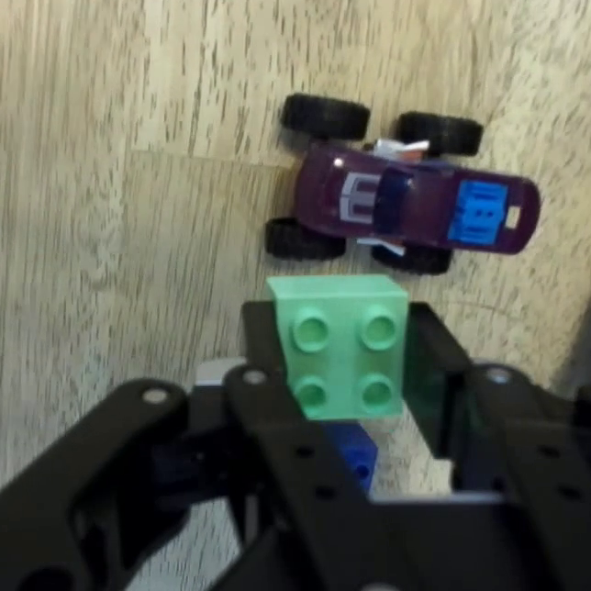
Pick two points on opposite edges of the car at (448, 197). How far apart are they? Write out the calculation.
Real size ≈ 7.6 cm
Opposite edges: (298, 176), (538, 210)
Size in the image = √((538 − 298)² + (210 − 176)²) = 242 px
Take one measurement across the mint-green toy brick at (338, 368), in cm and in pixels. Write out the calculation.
Real size ≈ 3.4 cm
Opposite edges: (337, 276), (339, 419)
Size in the image = √((339 − 337)² + (419 − 276)²) = 143 px
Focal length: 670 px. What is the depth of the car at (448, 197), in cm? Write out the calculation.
Distance from the camera = focal length × real size ÷ size in the image = 670 × 7.6 ÷ 242 = 21.0 cm
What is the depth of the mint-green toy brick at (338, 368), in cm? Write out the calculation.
Distance from the camera = focal length × real size ÷ size in the image = 670 × 3.4 ÷ 143 = 15.9 cm
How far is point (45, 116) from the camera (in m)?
0.22
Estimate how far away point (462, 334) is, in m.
0.27
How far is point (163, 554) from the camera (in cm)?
27.1
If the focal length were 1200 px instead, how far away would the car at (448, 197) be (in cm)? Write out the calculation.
Distance from the camera = focal length × real size ÷ size in the image = 1200 × 7.6 ÷ 242 = 37.7 cm
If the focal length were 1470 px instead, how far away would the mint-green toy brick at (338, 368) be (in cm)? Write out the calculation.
Distance from the camera = focal length × real size ÷ size in the image = 1470 × 3.4 ÷ 143 = 35.0 cm
